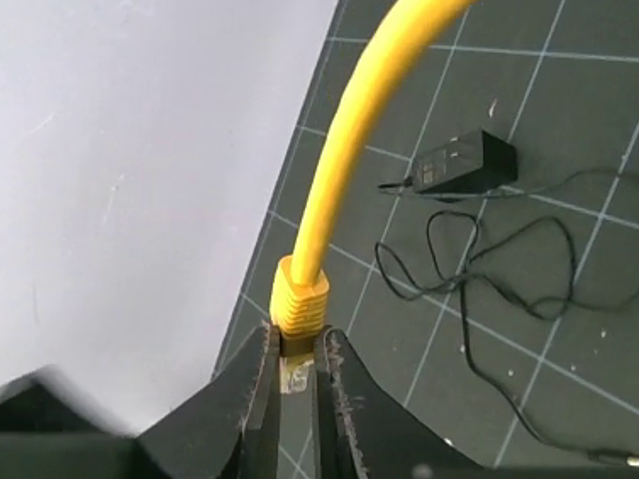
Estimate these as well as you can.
- How far into the scene is the spot at (x=255, y=442), counting from the camera?
- about 0.084 metres
- Of the spot at (x=514, y=319) and the spot at (x=177, y=178), which sits deeper in the scene?
- the spot at (x=177, y=178)
- What is the Euclidean distance between the spot at (x=68, y=165) and the spot at (x=463, y=368)?
- about 0.480 metres
- camera to the spot at (x=68, y=165) distance pls
- about 0.730 metres
- So how far away from us is the spot at (x=463, y=368) in this picture?
- about 0.521 metres
- Tell me the distance between the camera and the spot at (x=297, y=46).
- about 0.828 metres
